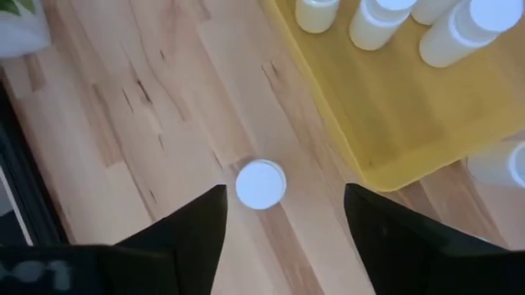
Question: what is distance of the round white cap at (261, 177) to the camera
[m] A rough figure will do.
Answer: 0.20 meters

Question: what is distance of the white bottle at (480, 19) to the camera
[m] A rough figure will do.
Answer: 0.19 meters

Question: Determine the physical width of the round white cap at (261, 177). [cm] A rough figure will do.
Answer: 4 centimeters

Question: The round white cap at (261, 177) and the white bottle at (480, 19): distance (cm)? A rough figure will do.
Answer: 19 centimeters

